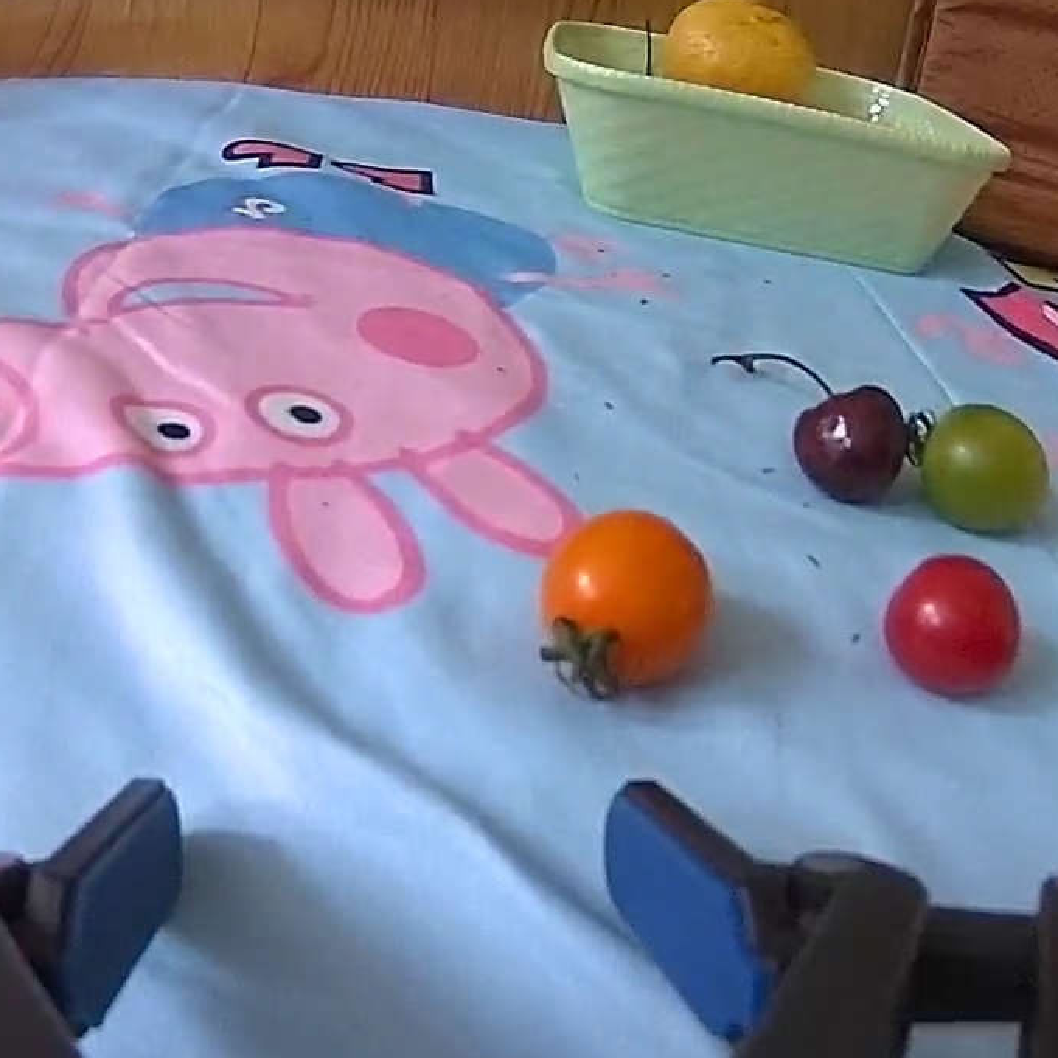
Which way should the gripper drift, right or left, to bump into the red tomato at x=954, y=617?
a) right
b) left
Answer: a)
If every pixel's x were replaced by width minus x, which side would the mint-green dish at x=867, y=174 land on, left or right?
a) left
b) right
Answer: a)
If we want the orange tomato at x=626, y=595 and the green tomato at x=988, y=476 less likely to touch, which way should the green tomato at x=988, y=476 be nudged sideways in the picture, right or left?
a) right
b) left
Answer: a)
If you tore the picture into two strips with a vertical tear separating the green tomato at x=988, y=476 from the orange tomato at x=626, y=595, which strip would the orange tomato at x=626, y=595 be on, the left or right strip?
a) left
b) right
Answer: a)
